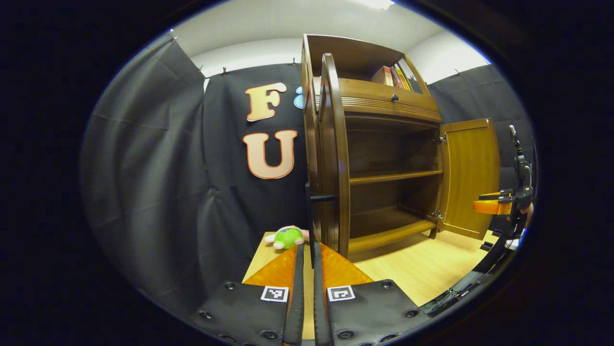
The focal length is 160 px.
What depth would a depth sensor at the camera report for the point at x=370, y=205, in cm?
81.3
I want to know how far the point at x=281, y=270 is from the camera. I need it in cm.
8.7
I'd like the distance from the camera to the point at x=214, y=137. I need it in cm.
81.2
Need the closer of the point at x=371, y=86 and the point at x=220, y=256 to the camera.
point at x=371, y=86
